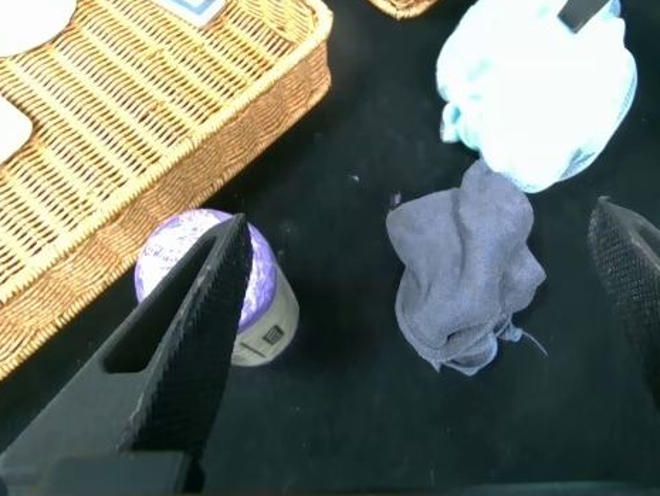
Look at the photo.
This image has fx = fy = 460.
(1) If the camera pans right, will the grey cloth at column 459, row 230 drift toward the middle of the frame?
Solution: yes
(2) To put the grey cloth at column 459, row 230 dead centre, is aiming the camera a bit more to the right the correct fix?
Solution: yes
